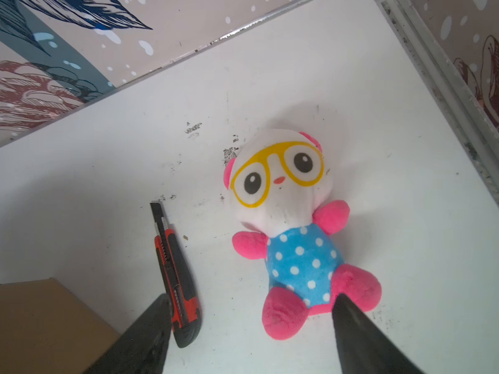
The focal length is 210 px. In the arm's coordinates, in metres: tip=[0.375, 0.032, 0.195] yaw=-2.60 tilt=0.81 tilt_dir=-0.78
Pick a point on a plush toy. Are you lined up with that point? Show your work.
Plush toy: at (291, 226)
Where the gripper would land if lowered vertically: (282, 277)
Error right in the image ≈ 0.013 m
Error up in the image ≈ 0.045 m
Image right, in the arm's axes = (cos(yaw), sin(yaw)) = (cos(-2.60), sin(-2.60)) = (-0.857, -0.516)
Image up, in the arm's axes = (-sin(yaw), cos(yaw)) = (0.516, -0.857)
Move = error right × image right + error up × image up = 0.013 × (-0.857, -0.516) + 0.045 × (0.516, -0.857) = (0.012, -0.045) m
Target = tip + move = (0.375, 0.032) + (0.012, -0.045) = (0.387, -0.013) m
Length of the move = √(0.012² + (-0.045)²) = 0.047 m
Lined up (within 0.02 m)? 0.047 ≥ 0.02, so no
